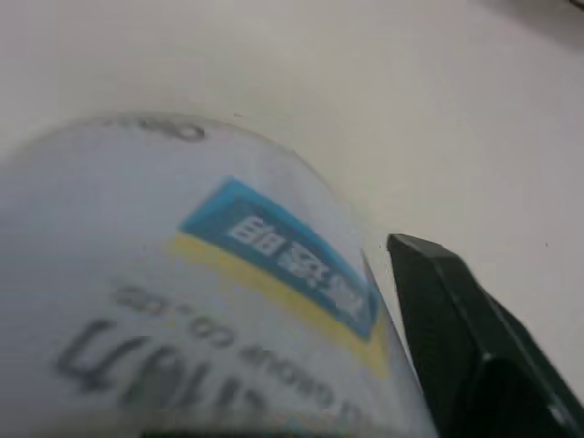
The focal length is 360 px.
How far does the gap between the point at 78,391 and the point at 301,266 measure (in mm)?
39

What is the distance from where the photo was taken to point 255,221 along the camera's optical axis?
69mm

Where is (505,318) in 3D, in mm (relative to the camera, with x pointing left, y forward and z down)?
(-38, 63, 17)

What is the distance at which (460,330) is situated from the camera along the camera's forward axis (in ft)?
0.204

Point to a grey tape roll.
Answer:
(182, 301)

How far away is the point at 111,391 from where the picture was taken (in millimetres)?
45

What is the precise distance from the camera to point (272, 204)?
0.079 m

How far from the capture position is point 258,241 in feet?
0.211

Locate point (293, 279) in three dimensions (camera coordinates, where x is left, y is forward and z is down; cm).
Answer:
(0.0, 6.4, 1.0)

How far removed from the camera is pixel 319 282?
0.067 meters

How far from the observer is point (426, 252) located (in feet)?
0.257

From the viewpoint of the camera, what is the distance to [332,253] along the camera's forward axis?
7.9 cm
